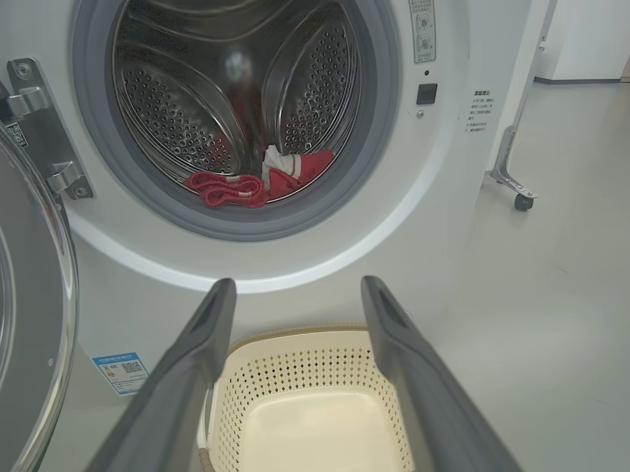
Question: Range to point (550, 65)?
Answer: 2.613 meters.

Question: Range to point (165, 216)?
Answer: 0.343 meters.

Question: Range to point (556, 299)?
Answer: 0.702 meters.

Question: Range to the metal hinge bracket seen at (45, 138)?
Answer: 0.262 meters.

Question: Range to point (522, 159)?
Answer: 1.338 meters.

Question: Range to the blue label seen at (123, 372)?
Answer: 0.442 meters.

